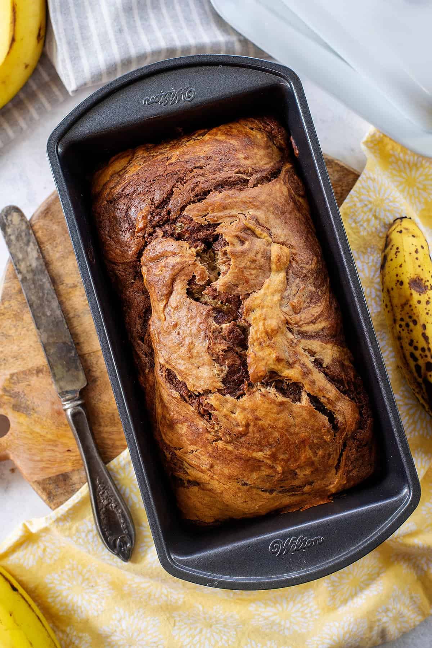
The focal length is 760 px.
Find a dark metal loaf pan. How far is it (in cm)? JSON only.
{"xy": [269, 533], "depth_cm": 39.6}
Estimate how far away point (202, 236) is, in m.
0.403
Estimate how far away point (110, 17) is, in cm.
47.7
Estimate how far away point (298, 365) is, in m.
0.395
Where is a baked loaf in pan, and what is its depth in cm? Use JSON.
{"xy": [232, 321], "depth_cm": 39.4}
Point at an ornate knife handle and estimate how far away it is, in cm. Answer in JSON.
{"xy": [100, 484], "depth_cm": 46.0}
